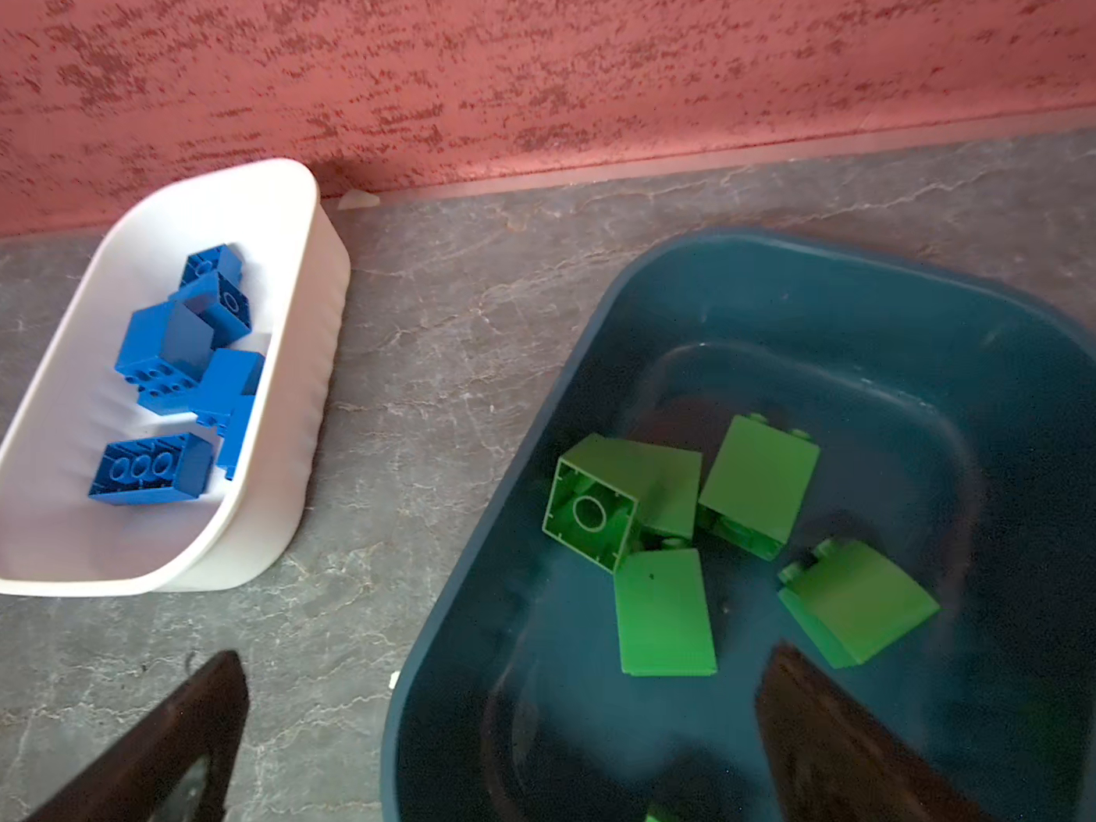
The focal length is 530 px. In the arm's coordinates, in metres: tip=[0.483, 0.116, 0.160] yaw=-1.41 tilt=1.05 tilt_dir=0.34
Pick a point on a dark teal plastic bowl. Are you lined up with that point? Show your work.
Dark teal plastic bowl: at (931, 351)
Where the gripper would land if lowered straight down: (597, 710)
Gap right in the image ~ 0.143 m
Gap up in the image ~ 0.106 m
Image right, in the arm's axes = (cos(yaw), sin(yaw)) = (cos(-1.41), sin(-1.41)) = (0.160, -0.987)
Image up, in the arm's axes = (-sin(yaw), cos(yaw)) = (0.987, 0.160)
Move = gap right * image right + gap up * image up = 0.143 * (0.160, -0.987) + 0.106 * (0.987, 0.160) = (0.128, -0.124) m
Goal = tip + move = (0.483, 0.116) + (0.128, -0.124) = (0.611, -0.008) m
Length of the move = sqrt(0.128**2 + (-0.124)**2) = 0.178 m
Lined up (within 0.02 m)? 0.178 >= 0.02, so no
